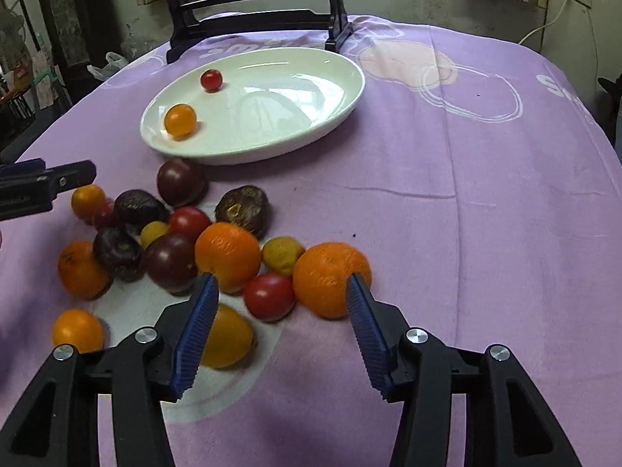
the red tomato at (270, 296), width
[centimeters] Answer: 2.9 centimeters.
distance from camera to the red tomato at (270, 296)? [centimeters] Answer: 15.7 centimeters.
